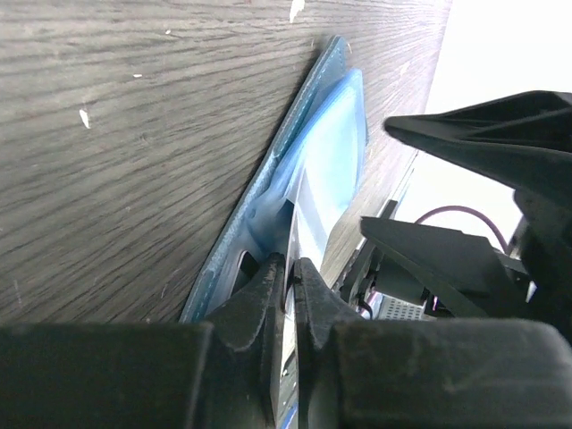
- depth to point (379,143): 0.312 m
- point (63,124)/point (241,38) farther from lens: point (241,38)
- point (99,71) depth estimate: 0.065 m
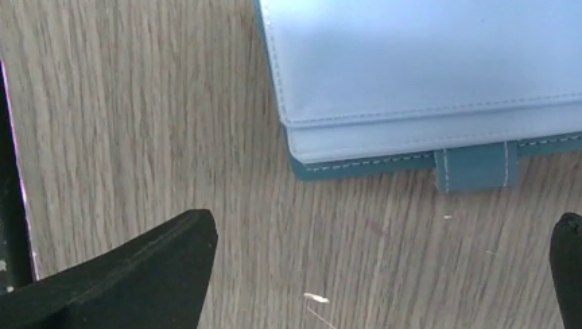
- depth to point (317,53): 0.144 m
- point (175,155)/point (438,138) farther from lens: point (175,155)
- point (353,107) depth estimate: 0.147 m
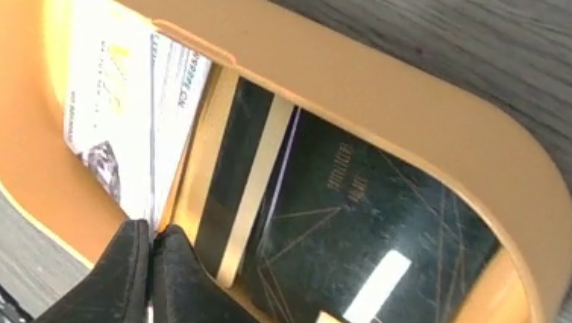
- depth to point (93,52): 0.210 m
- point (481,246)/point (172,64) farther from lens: point (172,64)
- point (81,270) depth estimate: 0.307 m
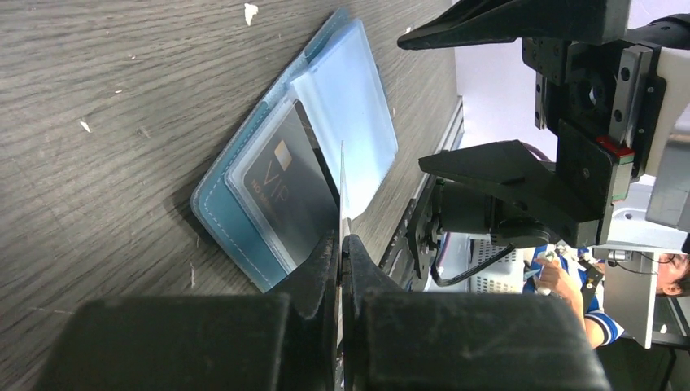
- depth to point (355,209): 0.217 m
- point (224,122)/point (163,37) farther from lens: point (224,122)
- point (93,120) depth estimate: 0.091 m
